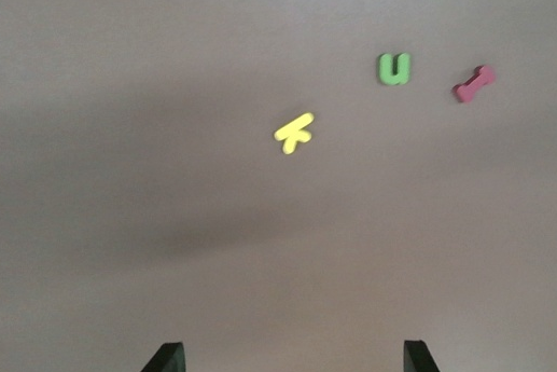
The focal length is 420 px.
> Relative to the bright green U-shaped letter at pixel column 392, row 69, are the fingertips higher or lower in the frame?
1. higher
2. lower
2
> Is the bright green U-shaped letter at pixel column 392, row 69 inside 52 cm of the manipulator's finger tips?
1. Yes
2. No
1
